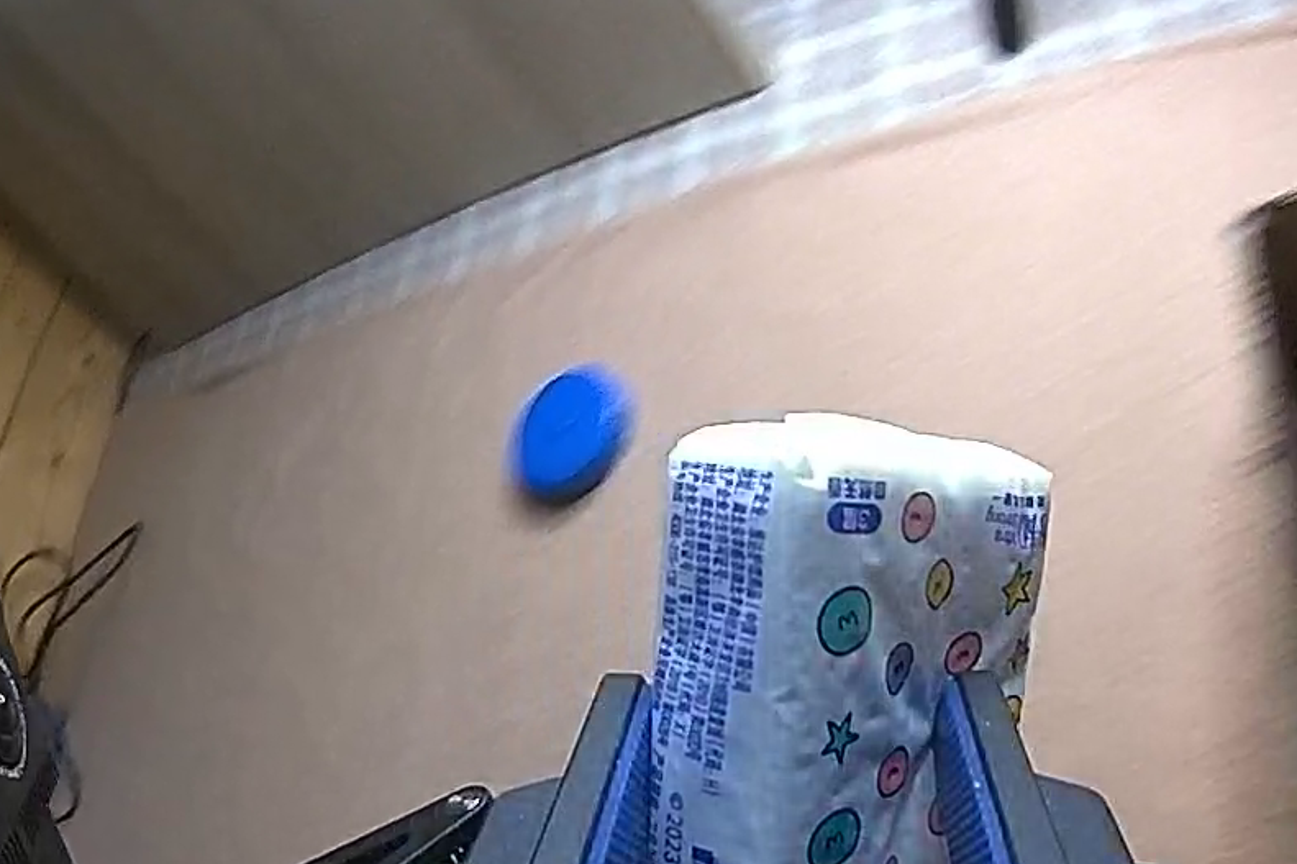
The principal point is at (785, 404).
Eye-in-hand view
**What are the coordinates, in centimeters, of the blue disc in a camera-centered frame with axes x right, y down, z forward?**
(-8.2, 0.0, 36.9)

